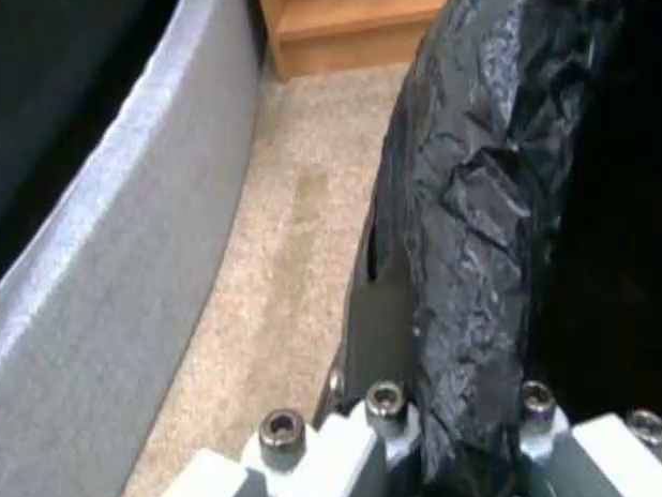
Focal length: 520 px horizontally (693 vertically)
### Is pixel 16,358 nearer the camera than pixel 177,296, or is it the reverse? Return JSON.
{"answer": "pixel 16,358"}

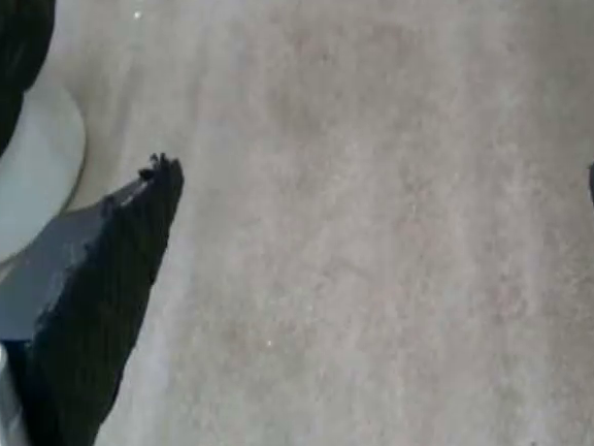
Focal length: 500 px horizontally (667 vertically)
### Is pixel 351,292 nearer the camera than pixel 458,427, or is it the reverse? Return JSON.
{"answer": "pixel 458,427"}

